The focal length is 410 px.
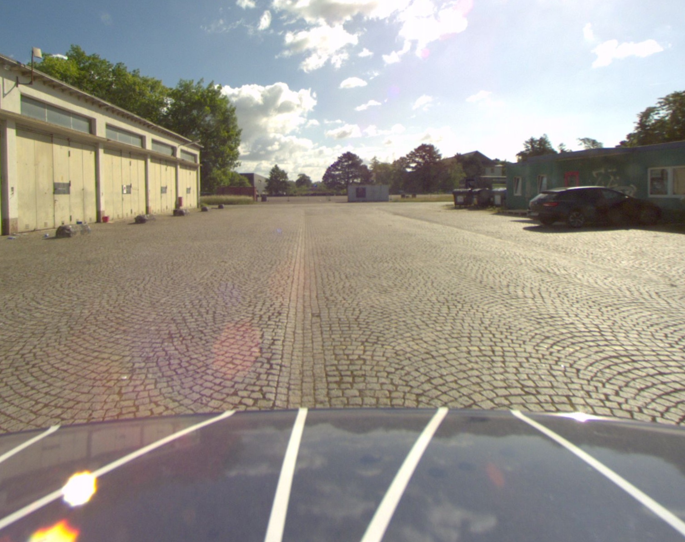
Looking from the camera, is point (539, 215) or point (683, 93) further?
point (683, 93)

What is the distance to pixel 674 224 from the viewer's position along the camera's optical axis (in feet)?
53.7

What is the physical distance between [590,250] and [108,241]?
13.6m

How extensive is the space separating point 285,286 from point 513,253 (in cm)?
668

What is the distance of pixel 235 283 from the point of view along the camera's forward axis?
7.43m

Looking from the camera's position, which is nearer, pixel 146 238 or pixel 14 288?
pixel 14 288

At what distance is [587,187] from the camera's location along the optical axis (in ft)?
67.1

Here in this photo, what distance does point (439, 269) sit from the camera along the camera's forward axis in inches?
336

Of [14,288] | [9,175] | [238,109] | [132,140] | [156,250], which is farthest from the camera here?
[238,109]

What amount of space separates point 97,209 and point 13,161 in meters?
5.81

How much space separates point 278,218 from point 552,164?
15.2 meters

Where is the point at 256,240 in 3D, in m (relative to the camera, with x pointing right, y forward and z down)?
(-2.97, 13.63, -1.03)

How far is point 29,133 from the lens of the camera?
12.8 m

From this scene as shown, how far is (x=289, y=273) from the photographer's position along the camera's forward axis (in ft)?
27.8

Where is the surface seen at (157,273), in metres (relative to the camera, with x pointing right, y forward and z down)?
(-3.77, 8.12, 0.05)

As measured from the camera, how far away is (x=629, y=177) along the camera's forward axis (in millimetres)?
18092

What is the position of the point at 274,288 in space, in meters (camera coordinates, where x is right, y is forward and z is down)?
(-1.22, 7.19, 0.28)

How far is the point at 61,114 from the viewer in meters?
16.9

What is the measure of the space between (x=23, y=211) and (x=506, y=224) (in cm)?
1866

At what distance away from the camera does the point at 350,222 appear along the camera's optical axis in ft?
66.6

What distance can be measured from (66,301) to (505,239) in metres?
12.4

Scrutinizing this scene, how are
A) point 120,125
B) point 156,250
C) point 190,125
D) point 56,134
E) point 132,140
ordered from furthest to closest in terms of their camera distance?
point 190,125 > point 132,140 > point 120,125 > point 56,134 > point 156,250

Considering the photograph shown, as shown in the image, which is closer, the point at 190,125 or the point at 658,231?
the point at 658,231
